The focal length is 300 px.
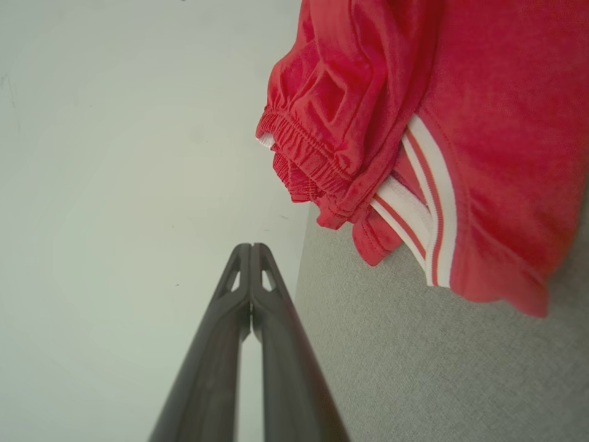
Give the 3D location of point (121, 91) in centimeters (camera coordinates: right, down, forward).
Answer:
(-30.1, -22.5, 49.2)

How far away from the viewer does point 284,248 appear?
69.0cm

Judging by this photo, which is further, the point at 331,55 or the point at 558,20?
the point at 331,55

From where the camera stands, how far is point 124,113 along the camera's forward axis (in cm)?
50.8

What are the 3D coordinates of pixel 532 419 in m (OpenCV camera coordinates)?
(0.098, 0.082, 0.129)

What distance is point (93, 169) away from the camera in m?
0.539

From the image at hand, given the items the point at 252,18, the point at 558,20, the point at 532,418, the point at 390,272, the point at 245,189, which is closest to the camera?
the point at 558,20

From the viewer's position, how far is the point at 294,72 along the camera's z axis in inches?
7.97

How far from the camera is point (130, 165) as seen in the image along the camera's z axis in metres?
0.549

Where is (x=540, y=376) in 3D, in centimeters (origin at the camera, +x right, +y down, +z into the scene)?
(9.8, 6.2, 12.7)

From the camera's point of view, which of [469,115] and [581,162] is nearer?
[581,162]

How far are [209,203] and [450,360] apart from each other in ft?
1.715

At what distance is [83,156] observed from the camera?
52.6 centimetres

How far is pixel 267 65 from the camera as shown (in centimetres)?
51.2

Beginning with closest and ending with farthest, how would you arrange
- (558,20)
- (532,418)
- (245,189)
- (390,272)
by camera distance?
(558,20), (532,418), (390,272), (245,189)

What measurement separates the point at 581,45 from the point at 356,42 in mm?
78

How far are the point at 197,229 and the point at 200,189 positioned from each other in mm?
92

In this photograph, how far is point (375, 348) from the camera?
0.243 m

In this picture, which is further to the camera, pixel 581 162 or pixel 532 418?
pixel 532 418

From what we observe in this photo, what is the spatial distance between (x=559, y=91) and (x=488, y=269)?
6.6 cm

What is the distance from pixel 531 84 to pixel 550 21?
2.0 cm

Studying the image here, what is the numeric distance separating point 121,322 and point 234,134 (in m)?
0.552

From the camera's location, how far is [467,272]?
13.3 cm
